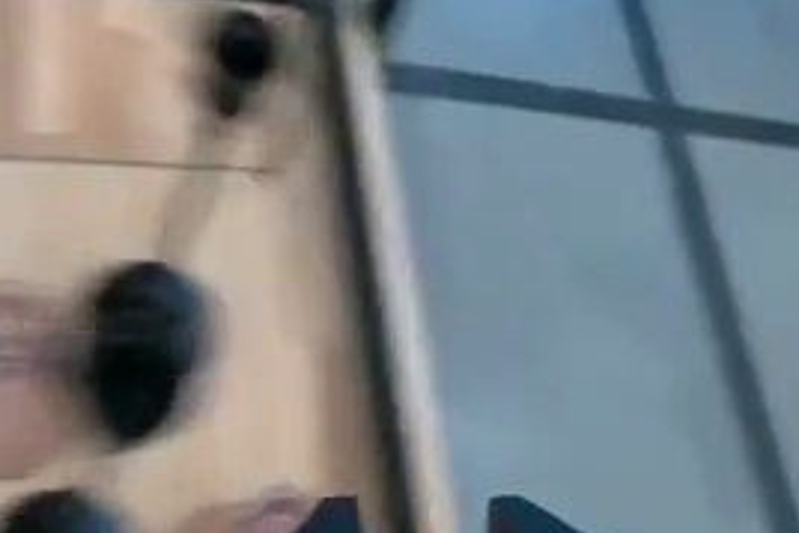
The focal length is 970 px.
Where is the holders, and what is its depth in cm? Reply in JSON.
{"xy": [147, 329], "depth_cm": 45.4}
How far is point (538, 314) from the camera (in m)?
1.712
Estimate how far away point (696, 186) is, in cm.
198.6
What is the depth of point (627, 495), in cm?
162.7
